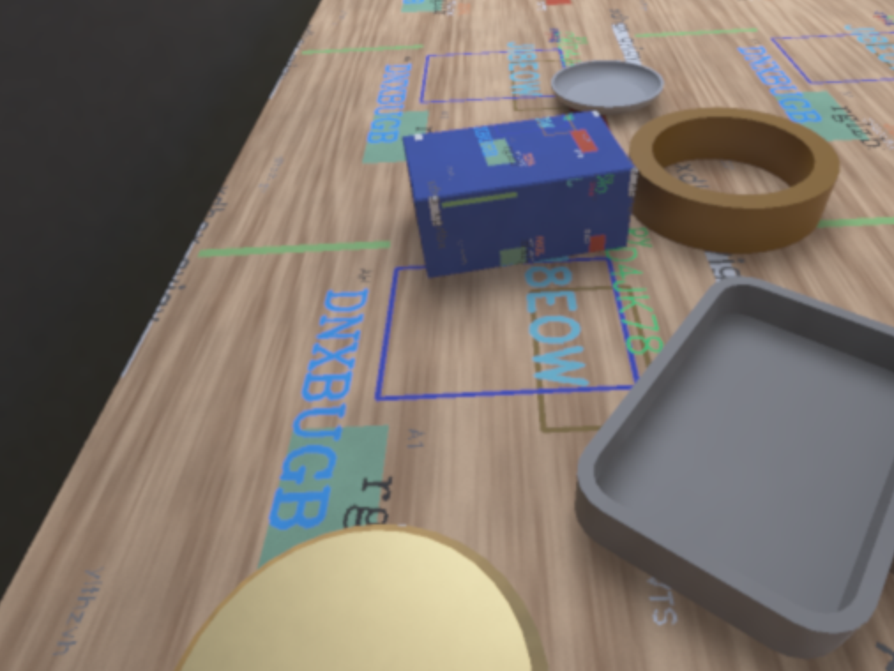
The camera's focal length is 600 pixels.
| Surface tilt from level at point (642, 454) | 0 degrees |
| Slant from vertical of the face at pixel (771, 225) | 0 degrees |
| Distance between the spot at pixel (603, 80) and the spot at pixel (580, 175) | 0.195 metres |
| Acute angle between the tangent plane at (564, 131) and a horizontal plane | 0 degrees |
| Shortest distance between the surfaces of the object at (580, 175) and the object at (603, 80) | 0.071 metres |
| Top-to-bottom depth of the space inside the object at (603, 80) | 0.009 metres |
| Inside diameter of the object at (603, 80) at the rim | 0.067 metres |
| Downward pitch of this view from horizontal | 43 degrees |
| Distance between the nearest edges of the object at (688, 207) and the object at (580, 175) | 0.012 metres |
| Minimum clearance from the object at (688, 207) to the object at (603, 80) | 0.043 metres |
